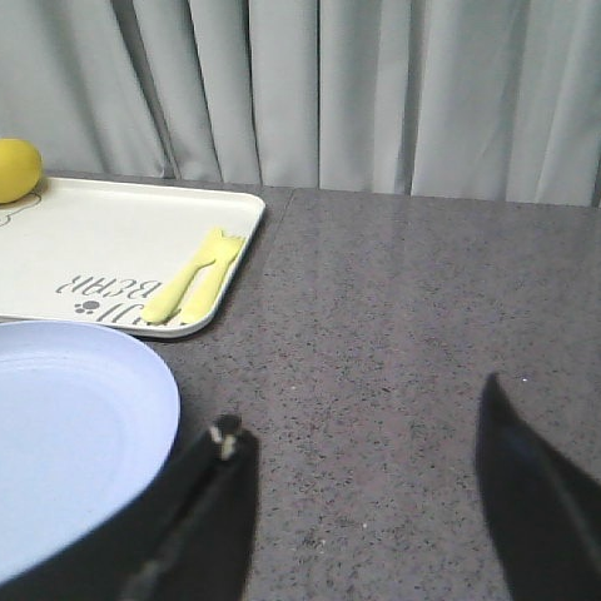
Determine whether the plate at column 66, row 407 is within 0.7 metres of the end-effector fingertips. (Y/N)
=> Y
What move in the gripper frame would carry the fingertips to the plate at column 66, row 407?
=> 0.196 metres left, then 0.152 metres down, then 0.264 metres forward
